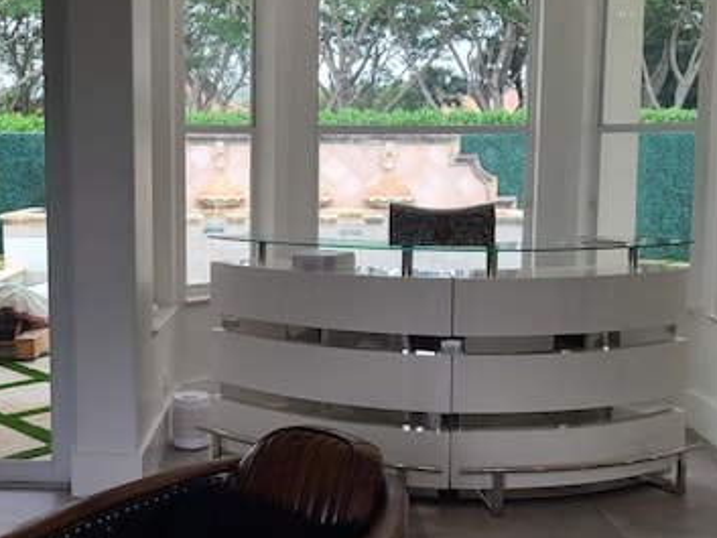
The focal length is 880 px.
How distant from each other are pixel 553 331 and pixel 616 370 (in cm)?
37

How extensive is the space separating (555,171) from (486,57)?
2.89ft

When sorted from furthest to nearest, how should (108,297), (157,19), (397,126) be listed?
(397,126) → (157,19) → (108,297)

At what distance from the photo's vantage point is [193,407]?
4644 mm

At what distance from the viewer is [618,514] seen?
12.9ft

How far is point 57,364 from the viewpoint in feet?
12.8

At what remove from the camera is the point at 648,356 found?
403 cm

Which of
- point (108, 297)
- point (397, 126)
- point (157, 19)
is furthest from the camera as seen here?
point (397, 126)

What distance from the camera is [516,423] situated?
155 inches

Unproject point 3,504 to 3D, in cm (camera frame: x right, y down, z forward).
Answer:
(-155, 103, 373)

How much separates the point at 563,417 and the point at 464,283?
0.79 m

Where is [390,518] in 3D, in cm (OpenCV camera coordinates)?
(7, 56, 200)

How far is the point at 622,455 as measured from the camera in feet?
13.3

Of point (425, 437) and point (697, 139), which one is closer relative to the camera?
point (425, 437)

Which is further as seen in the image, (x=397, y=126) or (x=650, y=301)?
(x=397, y=126)

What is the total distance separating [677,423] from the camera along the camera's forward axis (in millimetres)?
4184

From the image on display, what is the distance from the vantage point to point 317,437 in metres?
2.23

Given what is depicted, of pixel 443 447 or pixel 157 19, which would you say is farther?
pixel 157 19

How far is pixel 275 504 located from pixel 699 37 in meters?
4.24

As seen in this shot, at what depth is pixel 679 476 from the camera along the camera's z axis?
422cm

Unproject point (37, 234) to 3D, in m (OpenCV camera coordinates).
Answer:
(-1.45, -0.16, 3.85)

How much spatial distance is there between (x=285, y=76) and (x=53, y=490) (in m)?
3.00

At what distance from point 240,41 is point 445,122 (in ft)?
4.80
